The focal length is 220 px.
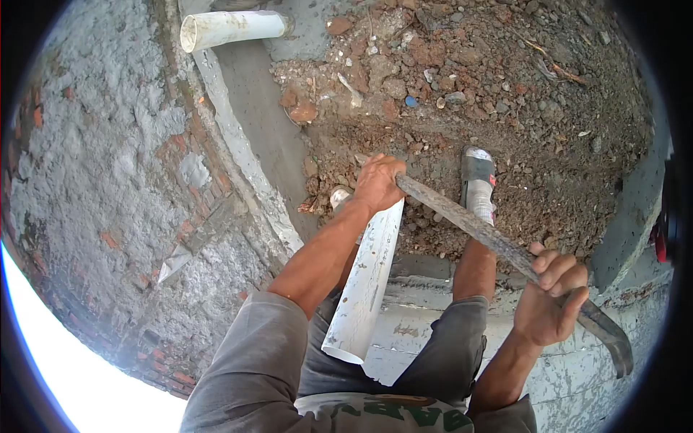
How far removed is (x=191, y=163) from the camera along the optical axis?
87.5 centimetres

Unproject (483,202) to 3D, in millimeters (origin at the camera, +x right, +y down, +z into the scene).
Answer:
(389, -23, 517)

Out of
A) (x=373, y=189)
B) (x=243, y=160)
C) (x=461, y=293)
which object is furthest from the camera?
(x=243, y=160)

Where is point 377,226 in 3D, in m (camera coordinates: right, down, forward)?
(0.095, 0.039, 0.569)

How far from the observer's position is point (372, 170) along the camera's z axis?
385mm

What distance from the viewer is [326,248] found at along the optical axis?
33.1 cm

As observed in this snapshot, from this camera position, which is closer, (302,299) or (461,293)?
(302,299)

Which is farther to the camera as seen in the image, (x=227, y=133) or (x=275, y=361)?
(x=227, y=133)

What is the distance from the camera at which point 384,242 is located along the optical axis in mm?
531

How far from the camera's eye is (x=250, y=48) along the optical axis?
508 mm

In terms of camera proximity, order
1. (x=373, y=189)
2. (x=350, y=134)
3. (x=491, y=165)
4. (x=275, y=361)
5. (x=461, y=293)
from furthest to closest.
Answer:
(x=350, y=134) > (x=491, y=165) > (x=461, y=293) > (x=373, y=189) > (x=275, y=361)

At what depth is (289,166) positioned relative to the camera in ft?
2.408

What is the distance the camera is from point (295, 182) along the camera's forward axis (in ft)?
2.502

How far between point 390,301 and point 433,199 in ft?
2.188

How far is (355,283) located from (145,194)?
0.897 meters

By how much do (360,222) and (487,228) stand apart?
198mm

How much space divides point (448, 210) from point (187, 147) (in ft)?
3.533

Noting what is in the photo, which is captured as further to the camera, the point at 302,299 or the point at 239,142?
the point at 239,142

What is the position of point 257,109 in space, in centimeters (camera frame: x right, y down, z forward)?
(-25.0, -30.7, 58.6)

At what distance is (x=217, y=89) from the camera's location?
511mm

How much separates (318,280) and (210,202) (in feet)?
3.057

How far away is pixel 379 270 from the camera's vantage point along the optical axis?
1.572 ft

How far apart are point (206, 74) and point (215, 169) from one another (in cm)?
62.0
